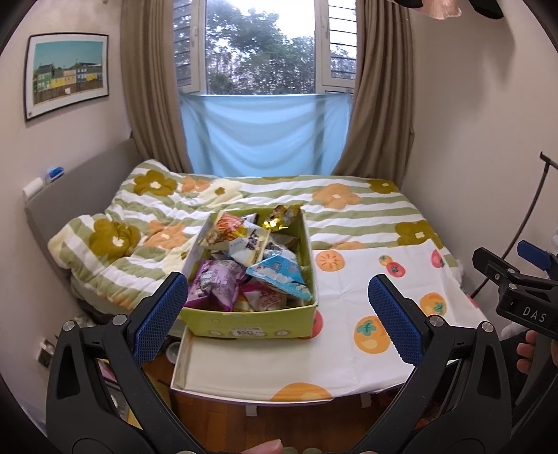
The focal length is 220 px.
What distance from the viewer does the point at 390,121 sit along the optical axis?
1.460m

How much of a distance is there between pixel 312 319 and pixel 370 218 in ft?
2.995

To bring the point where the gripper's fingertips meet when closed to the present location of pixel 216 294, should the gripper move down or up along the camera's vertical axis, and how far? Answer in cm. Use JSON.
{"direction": "down", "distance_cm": 11.4}

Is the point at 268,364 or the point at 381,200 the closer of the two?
the point at 268,364

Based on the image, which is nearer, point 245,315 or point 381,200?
point 245,315

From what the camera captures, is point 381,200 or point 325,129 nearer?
point 381,200

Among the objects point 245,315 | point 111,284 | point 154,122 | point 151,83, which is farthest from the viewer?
point 154,122

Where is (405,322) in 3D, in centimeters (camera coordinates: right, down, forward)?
(5.7, 4.8, 7.6)

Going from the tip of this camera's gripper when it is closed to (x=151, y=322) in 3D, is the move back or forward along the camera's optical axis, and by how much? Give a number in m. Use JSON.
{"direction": "back", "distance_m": 0.057}

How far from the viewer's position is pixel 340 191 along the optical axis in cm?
137.8

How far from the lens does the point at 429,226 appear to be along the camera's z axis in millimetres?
1016

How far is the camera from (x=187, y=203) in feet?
4.166

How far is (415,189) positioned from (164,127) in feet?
6.716

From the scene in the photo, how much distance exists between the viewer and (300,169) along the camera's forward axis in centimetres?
185.3

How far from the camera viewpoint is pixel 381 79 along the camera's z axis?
1276 mm

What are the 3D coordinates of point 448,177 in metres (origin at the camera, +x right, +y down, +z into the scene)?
(1.042, -0.230, 0.998)

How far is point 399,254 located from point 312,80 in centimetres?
151.7

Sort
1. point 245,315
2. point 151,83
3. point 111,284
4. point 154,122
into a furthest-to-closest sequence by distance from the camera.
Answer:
point 154,122, point 151,83, point 111,284, point 245,315

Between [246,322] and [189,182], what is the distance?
1344 millimetres

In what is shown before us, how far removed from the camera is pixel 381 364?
1.115 feet

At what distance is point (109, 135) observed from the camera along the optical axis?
120.6 centimetres

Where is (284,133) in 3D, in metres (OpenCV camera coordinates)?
(0.054, -0.671, 1.699)

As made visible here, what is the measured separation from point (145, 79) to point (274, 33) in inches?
43.47

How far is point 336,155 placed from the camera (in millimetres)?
1788

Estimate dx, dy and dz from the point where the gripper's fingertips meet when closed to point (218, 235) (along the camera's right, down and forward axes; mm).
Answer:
(-122, 8, 299)

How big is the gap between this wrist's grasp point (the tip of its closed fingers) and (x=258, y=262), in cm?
26.6

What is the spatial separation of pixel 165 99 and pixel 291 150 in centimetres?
114.8
